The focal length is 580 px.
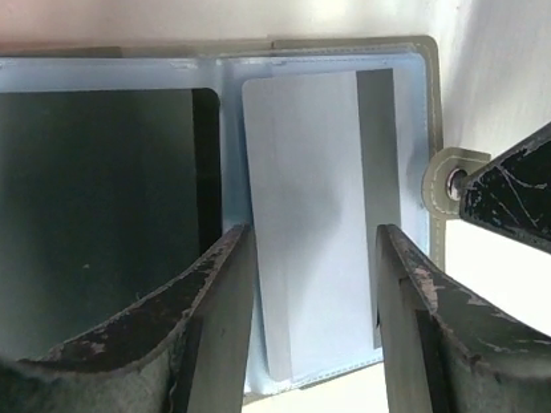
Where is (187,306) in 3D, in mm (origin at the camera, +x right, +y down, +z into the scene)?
(-14, 16, 94)

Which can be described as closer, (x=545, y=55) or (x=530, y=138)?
(x=530, y=138)

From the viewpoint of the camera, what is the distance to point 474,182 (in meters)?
0.15

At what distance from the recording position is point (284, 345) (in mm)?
167

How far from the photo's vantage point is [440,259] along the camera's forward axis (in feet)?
0.64

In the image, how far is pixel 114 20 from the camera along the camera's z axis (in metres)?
0.14

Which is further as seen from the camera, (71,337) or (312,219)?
(312,219)

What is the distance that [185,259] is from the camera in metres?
0.15

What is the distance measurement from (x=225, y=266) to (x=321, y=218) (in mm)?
57

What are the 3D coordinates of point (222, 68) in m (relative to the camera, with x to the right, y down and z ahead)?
(-0.013, -0.035, 0.146)

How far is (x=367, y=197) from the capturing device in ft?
0.56

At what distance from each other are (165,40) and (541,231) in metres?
0.11

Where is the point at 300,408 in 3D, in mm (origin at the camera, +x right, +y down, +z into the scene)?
(8, 63, 184)

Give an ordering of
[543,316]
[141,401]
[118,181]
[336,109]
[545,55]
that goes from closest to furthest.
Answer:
[141,401], [118,181], [336,109], [545,55], [543,316]

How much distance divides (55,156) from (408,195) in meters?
0.10

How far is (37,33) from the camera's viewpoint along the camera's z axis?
132mm

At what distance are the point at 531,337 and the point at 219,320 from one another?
49 mm

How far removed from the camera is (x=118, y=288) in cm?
14.2

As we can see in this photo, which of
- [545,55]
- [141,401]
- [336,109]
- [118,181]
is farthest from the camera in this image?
[545,55]

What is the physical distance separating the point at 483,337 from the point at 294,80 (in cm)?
9.9

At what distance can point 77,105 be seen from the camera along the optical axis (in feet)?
0.42

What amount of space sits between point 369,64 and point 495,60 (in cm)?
5.9

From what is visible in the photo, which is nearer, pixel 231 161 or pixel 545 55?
pixel 231 161
